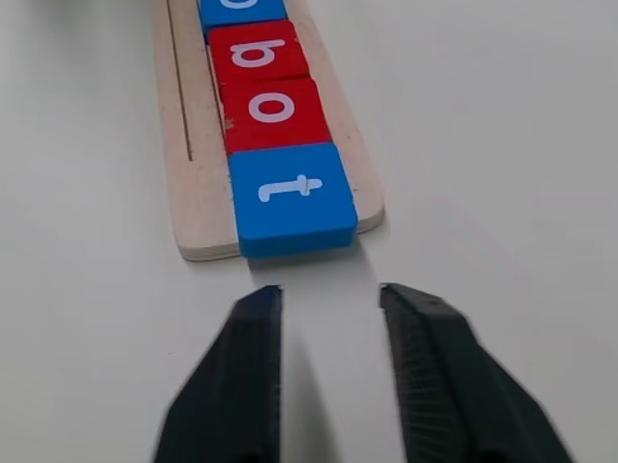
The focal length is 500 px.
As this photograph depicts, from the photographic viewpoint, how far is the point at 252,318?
0.259 feet

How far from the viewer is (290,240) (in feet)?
0.40

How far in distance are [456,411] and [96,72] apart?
0.540 feet

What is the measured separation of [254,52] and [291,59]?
12mm

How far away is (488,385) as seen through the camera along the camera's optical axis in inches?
2.64

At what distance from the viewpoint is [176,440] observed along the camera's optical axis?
6.0 cm

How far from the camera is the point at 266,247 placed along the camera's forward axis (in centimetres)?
12.3

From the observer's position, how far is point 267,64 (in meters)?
0.16

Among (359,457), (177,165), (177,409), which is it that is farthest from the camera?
(177,165)

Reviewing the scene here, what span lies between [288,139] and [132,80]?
68 millimetres

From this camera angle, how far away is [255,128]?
5.67 inches

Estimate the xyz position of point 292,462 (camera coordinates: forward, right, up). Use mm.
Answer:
(105, -3, -50)

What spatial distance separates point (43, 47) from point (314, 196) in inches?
4.98

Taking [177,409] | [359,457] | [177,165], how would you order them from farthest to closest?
[177,165] → [359,457] → [177,409]

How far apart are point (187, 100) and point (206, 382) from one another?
0.371 feet

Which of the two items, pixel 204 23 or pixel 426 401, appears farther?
pixel 204 23

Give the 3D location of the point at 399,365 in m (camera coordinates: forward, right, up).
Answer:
(0.091, 0.017, -0.024)

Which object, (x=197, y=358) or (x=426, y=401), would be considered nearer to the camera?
(x=426, y=401)

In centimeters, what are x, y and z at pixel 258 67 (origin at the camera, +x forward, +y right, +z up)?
(16.0, -1.6, 5.2)

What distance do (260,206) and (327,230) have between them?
0.059 ft

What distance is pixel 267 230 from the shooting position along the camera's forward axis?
122mm

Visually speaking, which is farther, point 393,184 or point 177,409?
point 393,184

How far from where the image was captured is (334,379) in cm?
11.6
